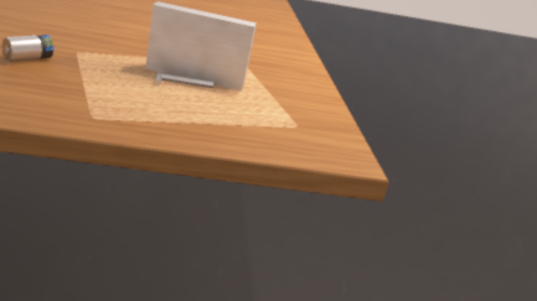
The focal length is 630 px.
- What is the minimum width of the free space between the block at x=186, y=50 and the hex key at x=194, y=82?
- 0.8 centimetres
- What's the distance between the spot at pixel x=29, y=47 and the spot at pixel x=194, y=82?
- 23.0 centimetres
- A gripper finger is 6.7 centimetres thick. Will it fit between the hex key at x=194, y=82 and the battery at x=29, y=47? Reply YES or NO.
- YES
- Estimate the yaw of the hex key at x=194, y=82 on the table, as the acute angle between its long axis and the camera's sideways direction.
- 5 deg
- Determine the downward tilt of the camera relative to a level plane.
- 25 deg
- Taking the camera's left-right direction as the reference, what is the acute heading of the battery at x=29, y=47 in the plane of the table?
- 46 deg
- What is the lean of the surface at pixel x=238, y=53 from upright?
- 0 deg
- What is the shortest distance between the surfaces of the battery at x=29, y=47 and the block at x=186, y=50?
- 13.1 centimetres
